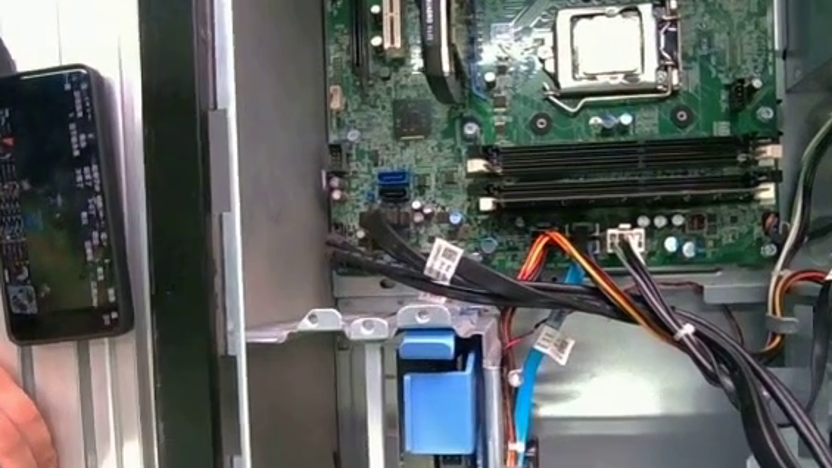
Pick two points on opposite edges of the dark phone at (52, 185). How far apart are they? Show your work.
Actual size ≈ 16.4 cm
Edges: (39, 72), (71, 339)
Size in pixels = √((71 − 39)² + (339 − 72)²) = 269 px
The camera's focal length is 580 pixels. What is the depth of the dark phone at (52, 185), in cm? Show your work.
Depth = focal length × actual size ÷ size in pixels = 580 × 16.4 ÷ 269 = 35.4 cm
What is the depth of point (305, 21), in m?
0.302
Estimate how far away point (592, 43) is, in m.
0.311
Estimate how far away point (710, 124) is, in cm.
31.0
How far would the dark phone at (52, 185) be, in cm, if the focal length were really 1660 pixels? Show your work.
Depth = focal length × actual size ÷ size in pixels = 1660 × 16.4 ÷ 269 = 101.2 cm
